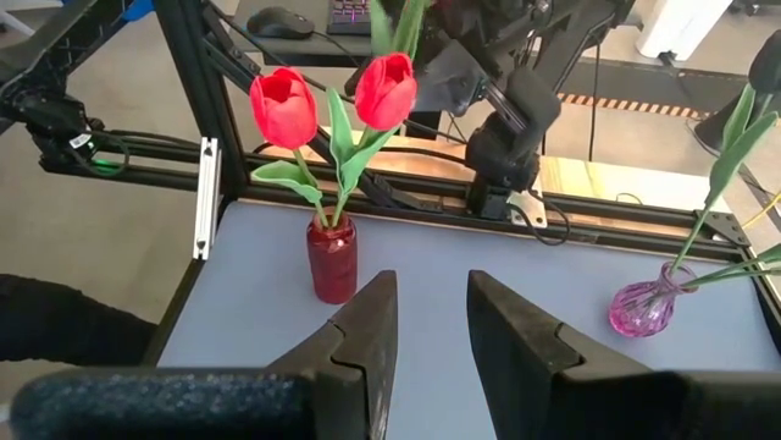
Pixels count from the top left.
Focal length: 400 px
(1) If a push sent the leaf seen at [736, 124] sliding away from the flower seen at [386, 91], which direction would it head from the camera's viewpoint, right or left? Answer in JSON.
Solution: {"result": "right"}
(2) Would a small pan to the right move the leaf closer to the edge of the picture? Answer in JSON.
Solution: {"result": "no"}
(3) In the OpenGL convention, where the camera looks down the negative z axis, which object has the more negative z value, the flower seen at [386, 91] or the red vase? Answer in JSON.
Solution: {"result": "the red vase"}
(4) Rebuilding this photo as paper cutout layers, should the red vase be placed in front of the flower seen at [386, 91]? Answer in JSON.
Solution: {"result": "no"}
